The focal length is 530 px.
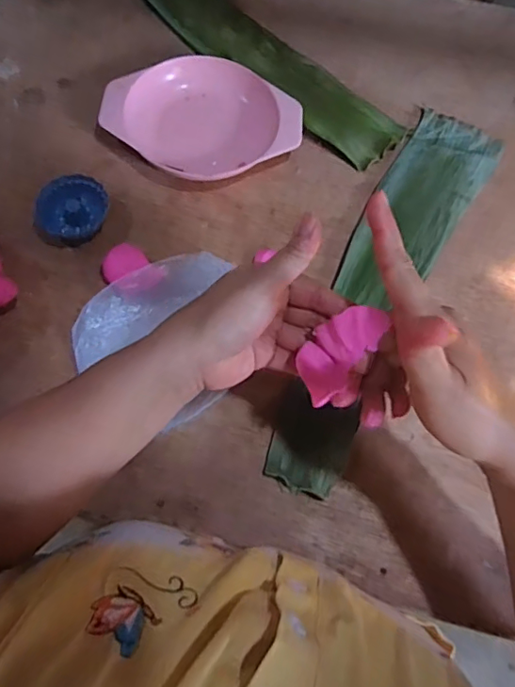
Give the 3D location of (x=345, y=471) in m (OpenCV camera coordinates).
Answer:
(0.064, 0.092, 0.420)

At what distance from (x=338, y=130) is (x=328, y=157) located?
3.3 centimetres

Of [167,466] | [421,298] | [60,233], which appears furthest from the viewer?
[60,233]

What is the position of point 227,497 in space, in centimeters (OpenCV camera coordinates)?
(-2.4, 10.8, 40.8)

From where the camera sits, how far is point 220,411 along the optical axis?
0.422m

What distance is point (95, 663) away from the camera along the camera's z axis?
24.1 cm

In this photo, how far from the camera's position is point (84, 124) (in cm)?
49.1

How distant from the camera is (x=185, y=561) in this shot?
318 mm

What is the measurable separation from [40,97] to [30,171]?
93 mm

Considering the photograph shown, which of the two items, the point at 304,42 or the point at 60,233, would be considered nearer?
the point at 60,233

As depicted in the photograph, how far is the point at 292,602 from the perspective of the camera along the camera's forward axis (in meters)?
0.294

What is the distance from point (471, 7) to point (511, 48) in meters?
0.080

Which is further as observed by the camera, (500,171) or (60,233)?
(500,171)

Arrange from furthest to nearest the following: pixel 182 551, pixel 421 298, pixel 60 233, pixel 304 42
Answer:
pixel 304 42 > pixel 60 233 > pixel 182 551 > pixel 421 298

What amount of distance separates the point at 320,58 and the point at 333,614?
512mm

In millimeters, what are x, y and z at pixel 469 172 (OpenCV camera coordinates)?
(208, -171, 515)

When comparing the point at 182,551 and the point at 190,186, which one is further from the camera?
the point at 190,186

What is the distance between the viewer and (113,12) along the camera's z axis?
1.748 feet

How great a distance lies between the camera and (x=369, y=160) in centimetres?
50.7

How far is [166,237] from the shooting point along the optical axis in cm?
46.7

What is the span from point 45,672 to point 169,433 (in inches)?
7.49

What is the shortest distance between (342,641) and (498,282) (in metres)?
0.329

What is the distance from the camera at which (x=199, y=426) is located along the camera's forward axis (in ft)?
1.366
